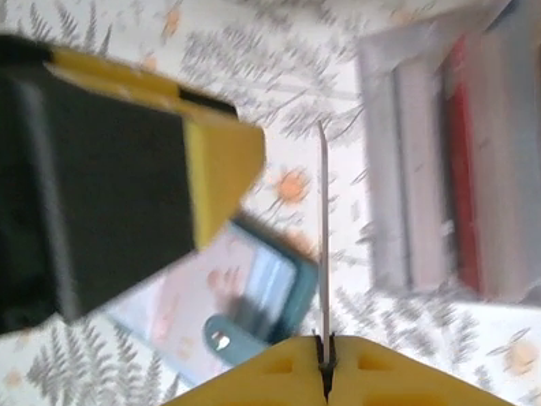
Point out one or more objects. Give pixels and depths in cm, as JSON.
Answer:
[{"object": "tray", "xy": [521, 177], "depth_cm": 15.5}]

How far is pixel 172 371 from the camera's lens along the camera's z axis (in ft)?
1.116

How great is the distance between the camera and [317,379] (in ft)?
0.249

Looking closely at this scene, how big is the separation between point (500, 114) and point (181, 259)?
10.3 centimetres

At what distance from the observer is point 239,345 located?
0.282 meters

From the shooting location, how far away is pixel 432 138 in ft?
0.613

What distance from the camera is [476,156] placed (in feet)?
0.537

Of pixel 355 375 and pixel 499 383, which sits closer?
pixel 355 375

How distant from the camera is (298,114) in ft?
0.920

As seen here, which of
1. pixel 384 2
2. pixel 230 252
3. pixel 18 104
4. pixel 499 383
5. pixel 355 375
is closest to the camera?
pixel 355 375

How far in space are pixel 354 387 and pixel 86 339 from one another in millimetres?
350

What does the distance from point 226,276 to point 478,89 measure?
0.180 metres

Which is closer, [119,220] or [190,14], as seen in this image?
[119,220]

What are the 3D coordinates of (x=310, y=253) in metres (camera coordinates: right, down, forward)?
(0.021, 0.026, 0.280)

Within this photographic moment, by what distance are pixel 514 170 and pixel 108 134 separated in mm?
115

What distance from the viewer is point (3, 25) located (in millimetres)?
440

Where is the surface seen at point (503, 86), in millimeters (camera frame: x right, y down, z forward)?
(72, -36, 156)

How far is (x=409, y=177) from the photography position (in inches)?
7.62
